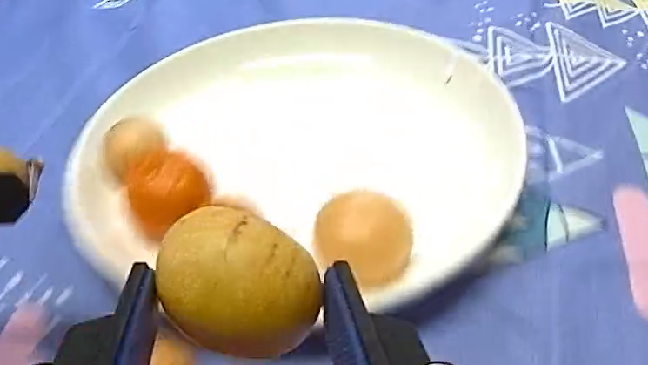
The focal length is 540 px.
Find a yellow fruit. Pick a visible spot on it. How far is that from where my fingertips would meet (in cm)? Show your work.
Where the fingertips would meet: at (248, 290), depth ≈ 12.9 cm
Yellow fruit: at (238, 281), depth ≈ 10.6 cm
Forward = object depth − fingertip depth = 10.6 − 12.9 = -2.3 cm
Right of the fingertips ≈ -0.2 cm
Down from the fingertips ≈ -0.9 cm
Distance = √(forward² + right² + down²) = √((-2.3)² + (-0.2)² + (-0.9)²) = 2.5 cm
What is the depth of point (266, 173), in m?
0.313
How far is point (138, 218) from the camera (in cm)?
26.6
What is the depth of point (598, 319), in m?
0.193
